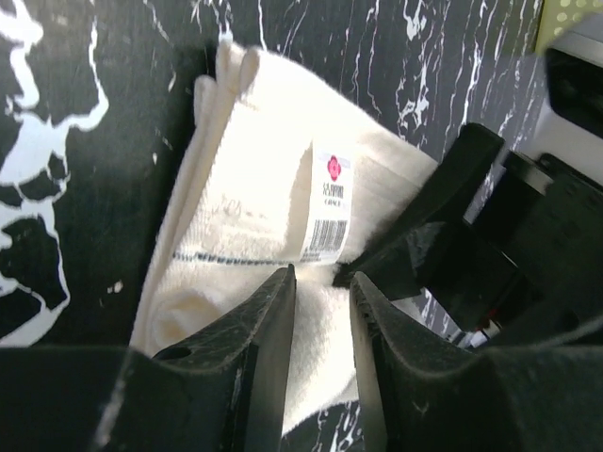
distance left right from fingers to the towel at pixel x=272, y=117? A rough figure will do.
Left 15 millimetres

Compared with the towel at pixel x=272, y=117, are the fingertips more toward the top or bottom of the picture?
Bottom

